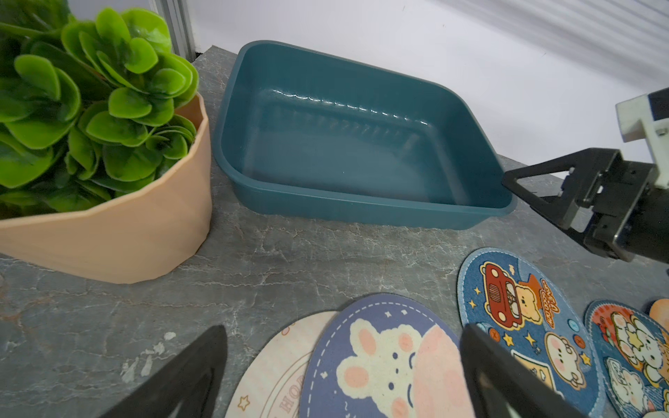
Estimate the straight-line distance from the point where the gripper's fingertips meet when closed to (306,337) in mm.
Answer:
135

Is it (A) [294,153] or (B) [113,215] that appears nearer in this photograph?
(B) [113,215]

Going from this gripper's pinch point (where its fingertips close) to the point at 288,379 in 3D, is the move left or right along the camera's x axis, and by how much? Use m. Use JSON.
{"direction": "left", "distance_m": 0.040}

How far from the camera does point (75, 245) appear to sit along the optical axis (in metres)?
0.120

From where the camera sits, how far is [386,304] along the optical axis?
0.246 meters

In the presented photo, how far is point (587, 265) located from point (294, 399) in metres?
0.464

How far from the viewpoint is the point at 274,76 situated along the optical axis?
34.5 centimetres

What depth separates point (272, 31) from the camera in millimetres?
375

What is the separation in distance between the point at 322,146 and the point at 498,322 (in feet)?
0.994

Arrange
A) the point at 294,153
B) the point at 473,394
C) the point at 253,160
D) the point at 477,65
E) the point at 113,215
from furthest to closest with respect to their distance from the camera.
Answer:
the point at 477,65 → the point at 294,153 → the point at 253,160 → the point at 113,215 → the point at 473,394

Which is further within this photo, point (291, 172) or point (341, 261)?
point (291, 172)

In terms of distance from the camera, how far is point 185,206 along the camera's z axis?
15.6 cm

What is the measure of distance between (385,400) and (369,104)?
0.373 meters

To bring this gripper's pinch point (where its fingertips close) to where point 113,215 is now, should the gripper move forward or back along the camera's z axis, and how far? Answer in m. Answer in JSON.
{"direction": "forward", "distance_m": 0.021}

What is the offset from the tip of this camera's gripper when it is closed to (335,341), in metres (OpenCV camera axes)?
(-0.001, 0.066, 0.121)

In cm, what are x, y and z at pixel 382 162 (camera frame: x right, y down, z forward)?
(7.1, -6.3, 36.5)

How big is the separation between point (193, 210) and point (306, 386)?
0.159 metres

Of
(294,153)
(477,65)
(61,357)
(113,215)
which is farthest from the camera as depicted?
(477,65)

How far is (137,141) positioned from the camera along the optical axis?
0.124 metres

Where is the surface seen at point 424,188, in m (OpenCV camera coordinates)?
(0.135, -0.024, 0.359)

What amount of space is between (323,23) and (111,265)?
38.4 cm

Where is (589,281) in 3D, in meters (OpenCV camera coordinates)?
(0.376, 0.105, 0.348)

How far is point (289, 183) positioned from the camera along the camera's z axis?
0.973ft

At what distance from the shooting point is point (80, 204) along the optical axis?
12.2 cm

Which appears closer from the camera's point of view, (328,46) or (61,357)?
(61,357)

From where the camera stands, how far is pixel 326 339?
0.215 metres

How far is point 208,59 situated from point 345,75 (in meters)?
0.228
